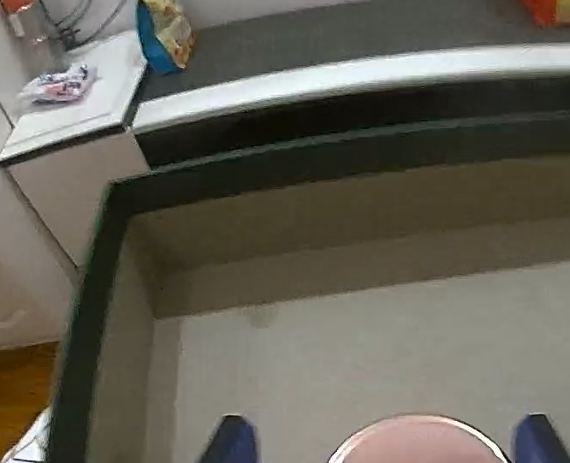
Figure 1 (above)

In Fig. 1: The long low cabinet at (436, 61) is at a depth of 85.4cm.
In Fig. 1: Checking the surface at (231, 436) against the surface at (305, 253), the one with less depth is the surface at (231, 436).
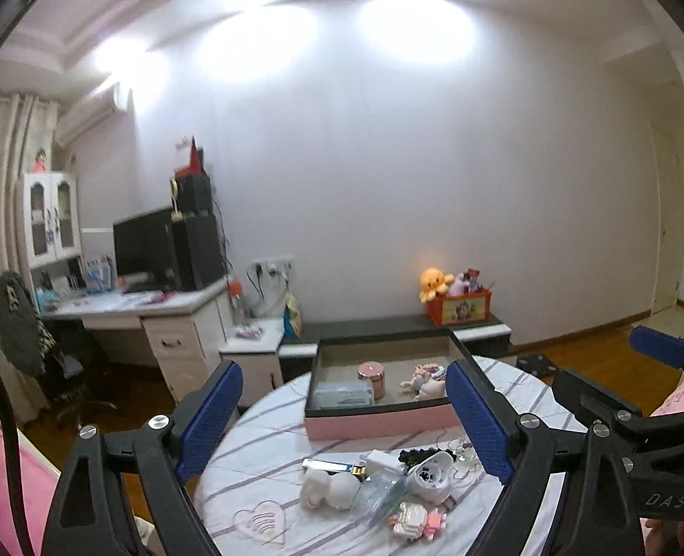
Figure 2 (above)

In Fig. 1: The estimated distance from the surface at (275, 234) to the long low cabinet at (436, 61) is 76.4cm.
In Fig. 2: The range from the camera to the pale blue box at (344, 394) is 37.8cm.
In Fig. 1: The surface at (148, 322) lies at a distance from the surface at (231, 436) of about 10.5cm.
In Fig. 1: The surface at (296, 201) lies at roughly 19.1cm from the camera.
